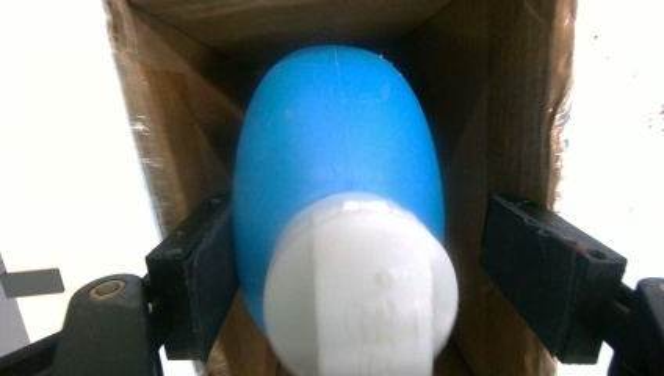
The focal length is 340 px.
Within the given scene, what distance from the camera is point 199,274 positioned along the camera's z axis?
0.065 m

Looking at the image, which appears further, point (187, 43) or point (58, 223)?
point (58, 223)

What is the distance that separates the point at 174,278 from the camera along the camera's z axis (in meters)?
0.062

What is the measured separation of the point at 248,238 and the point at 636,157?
309mm

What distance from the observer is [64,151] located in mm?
250

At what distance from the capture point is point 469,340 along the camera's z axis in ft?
0.430

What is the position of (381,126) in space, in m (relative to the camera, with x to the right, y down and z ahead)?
(0.011, -0.014, 0.078)

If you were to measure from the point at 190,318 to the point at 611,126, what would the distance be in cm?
30.7

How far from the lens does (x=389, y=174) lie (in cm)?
7.6

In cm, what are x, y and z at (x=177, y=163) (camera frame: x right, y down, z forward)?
(-3.9, -0.6, 8.5)

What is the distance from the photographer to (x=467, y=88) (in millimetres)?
112

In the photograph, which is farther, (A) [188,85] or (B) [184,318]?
(A) [188,85]

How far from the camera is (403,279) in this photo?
0.060 meters

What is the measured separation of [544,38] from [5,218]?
35.8 centimetres

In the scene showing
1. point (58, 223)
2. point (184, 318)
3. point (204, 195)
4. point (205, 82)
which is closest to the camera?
point (184, 318)

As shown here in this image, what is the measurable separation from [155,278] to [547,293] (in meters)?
0.077

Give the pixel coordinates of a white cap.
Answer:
[345, 204]

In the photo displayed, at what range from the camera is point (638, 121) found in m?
0.250
